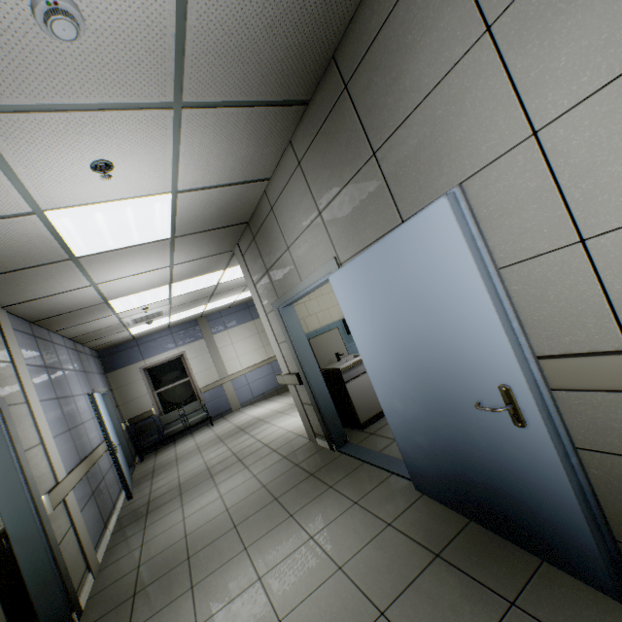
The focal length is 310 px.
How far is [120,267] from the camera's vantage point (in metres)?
3.96

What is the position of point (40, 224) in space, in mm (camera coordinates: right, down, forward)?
(-2191, -696, 2518)

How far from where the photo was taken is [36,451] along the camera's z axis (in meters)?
3.32

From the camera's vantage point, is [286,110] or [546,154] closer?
[546,154]

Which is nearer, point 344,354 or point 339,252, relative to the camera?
point 339,252

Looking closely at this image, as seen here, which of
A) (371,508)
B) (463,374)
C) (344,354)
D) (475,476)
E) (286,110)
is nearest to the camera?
(463,374)

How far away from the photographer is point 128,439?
8.58 meters

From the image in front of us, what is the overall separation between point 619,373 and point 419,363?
97 cm

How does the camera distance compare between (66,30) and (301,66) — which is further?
(301,66)

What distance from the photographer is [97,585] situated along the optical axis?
130 inches

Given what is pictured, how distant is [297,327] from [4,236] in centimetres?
301

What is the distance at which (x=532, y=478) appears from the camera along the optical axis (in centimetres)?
159

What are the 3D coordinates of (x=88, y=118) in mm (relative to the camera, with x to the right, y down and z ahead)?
(-1268, -1102, 1776)

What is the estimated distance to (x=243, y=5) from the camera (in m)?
1.52

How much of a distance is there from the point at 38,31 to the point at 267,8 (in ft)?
3.38

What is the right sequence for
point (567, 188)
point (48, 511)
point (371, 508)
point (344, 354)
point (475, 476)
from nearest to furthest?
1. point (567, 188)
2. point (475, 476)
3. point (371, 508)
4. point (48, 511)
5. point (344, 354)

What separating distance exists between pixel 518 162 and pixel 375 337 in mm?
1434

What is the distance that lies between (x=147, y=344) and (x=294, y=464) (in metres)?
7.22

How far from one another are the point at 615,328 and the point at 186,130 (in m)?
2.65

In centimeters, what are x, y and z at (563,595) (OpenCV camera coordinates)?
(126, 142, 155)

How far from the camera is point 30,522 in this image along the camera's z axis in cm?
281

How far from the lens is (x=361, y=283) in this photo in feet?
7.74

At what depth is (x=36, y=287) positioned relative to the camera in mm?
3551
